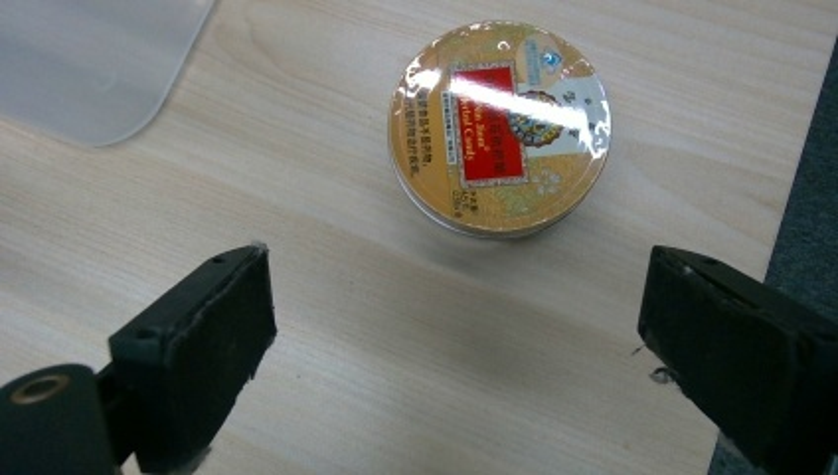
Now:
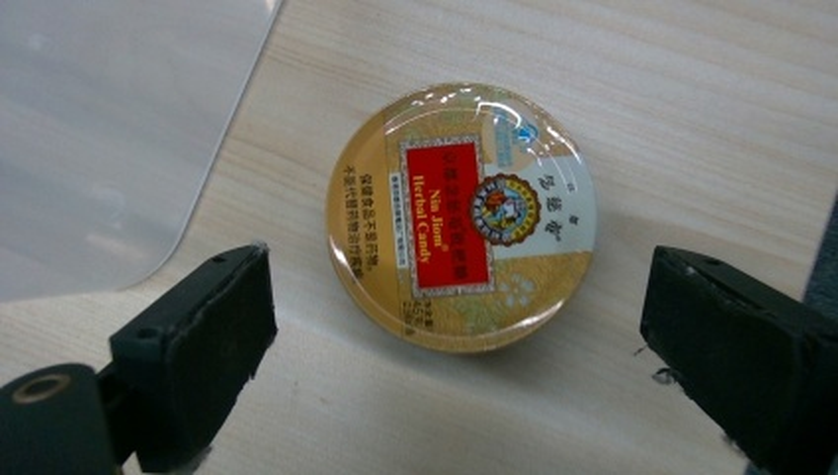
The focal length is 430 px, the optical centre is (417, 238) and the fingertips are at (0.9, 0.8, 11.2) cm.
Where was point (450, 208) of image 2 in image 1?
[491, 117]
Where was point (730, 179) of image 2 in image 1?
[715, 109]
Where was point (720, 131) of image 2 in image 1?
[708, 72]
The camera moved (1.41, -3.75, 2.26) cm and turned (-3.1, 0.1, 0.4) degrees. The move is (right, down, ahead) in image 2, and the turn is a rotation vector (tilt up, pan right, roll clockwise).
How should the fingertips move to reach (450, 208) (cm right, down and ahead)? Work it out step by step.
Same point in image 1: (491, 117)
Lens distortion: small
Corrected for the turn = (491, 117) rotated by (3.1, -0.1, -0.4) degrees = (491, 91)
Shift in y = 91 - 208 = -117 px
Pixels from centre = 91 - 238 = -147 px
Depth = (focal length * move down - pixels from centre * move ahead) / shift = (430 * (-3.75) - (-147) * 2.26) / (-117) = (-1612.5 - (-332.22)) / (-117) = -1280.28 / (-117) = 10.9 cm
Right of the camera = (x - centre x) * depth / focal length = (450 - 417) * 10.9 / 430 = 0.8 cm
Down from the camera = (y - centre y) * depth / focal length = (208 - 238) * 10.9 / 430 = -0.8 cm
Offset = (right, down, depth) - fingertips = (0.8, -0.8, 10.9) - (0.9, 0.8, 11.2) = (-0.1, -1.6, -0.3) cm
If I closed now, would that point be between the fingertips? maybe
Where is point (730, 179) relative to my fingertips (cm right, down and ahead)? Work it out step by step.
Same point in image 1: (715, 109)
Lens distortion: small
Corrected for the turn = (715, 109) rotated by (3.1, -0.1, -0.4) degrees = (718, 81)
Shift in y = 81 - 179 = -98 px
Pixels from centre = 81 - 238 = -157 px
Depth = (focal length * move down - pixels from centre * move ahead) / shift = (430 * (-3.75) - (-157) * 2.26) / (-98) = (-1612.5 - (-354.82)) / (-98) = -1257.68 / (-98) = 12.8 cm
Right of the camera = (x - centre x) * depth / focal length = (730 - 417) * 12.8 / 430 = 9.3 cm
Down from the camera = (y - centre y) * depth / focal length = (179 - 238) * 12.8 / 430 = -1.8 cm
Offset = (right, down, depth) - fingertips = (9.3, -1.8, 12.8) - (0.9, 0.8, 11.2) = (8.4, -2.6, 1.6) cm
If I closed now, would that point be between the fingertips? no
